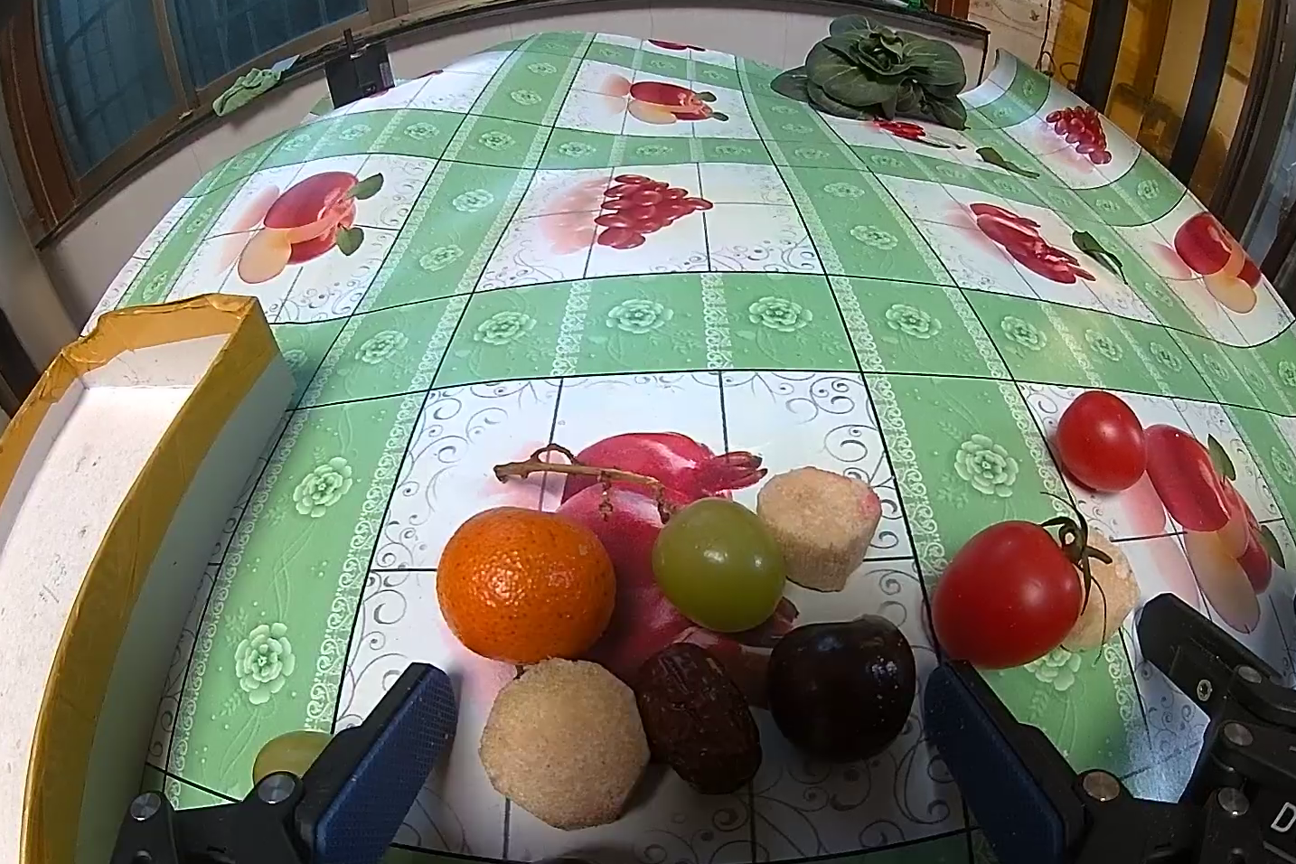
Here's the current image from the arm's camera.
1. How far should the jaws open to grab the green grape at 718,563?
2.4 centimeters
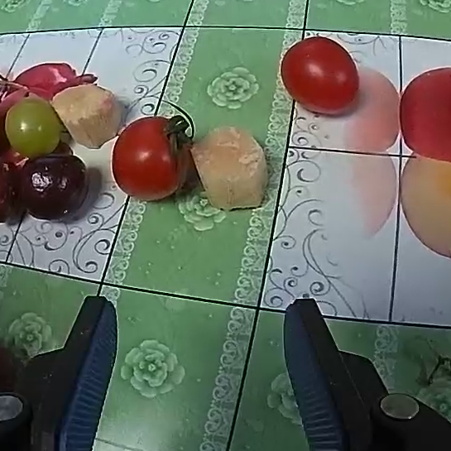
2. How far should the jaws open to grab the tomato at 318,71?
3.3 centimeters
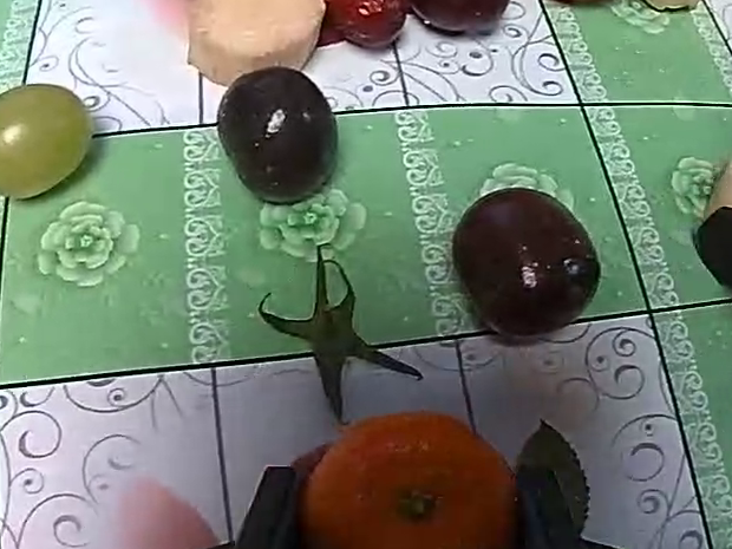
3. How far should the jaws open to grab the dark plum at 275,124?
2.3 centimeters
